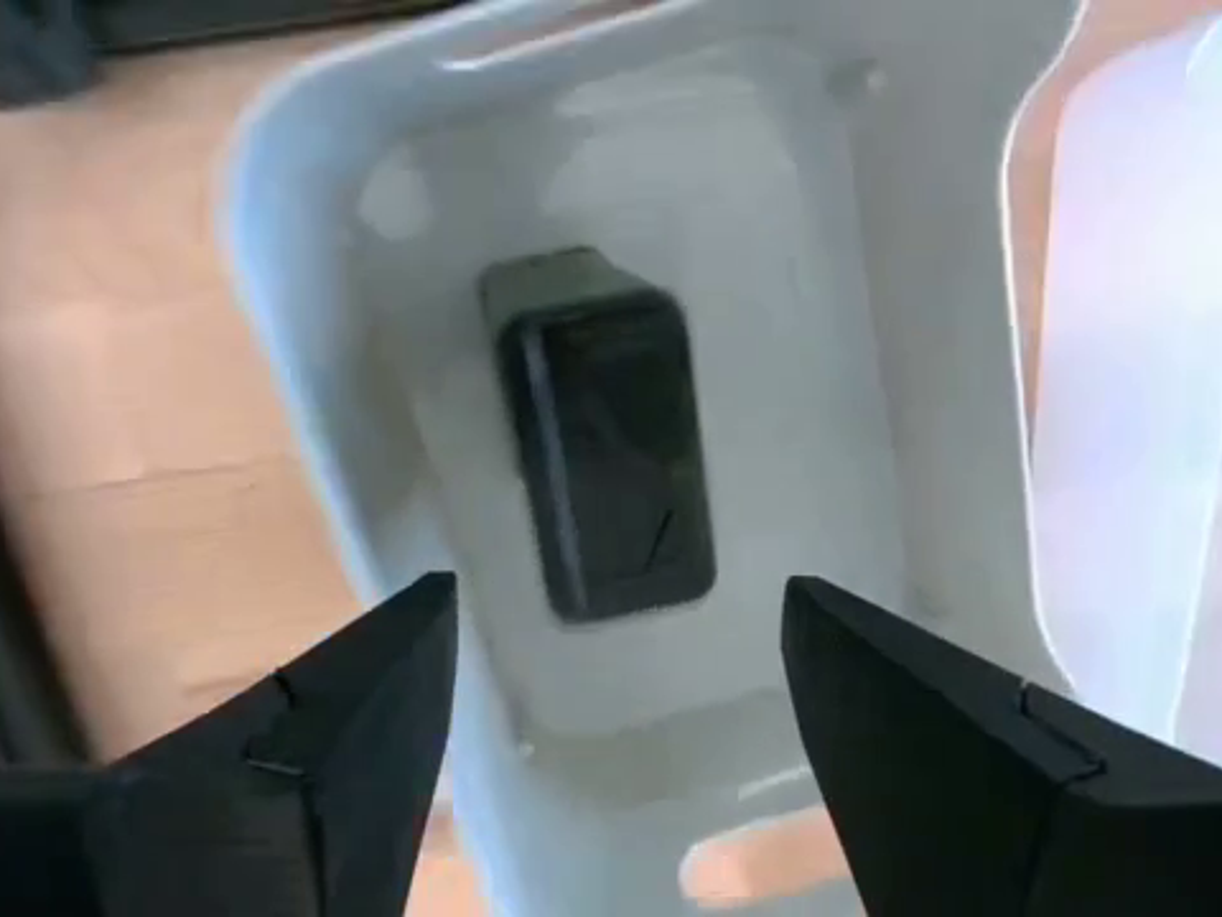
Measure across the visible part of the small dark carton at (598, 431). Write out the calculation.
Physical span ≈ 3.0 cm
Opposite edges: (519, 450), (695, 410)
Apparent span = √((695 − 519)² + (450 − 410)²) = 180 px
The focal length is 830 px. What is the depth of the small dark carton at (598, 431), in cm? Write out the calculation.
Depth = focal length × physical span / apparent span = 830 × 3.0 / 180 = 13.8 cm
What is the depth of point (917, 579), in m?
0.241
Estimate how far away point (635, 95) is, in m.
0.193
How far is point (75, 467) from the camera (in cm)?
21.6
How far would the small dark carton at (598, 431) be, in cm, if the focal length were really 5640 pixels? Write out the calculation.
Depth = focal length × physical span / apparent span = 5640 × 3.0 / 180 = 94.0 cm
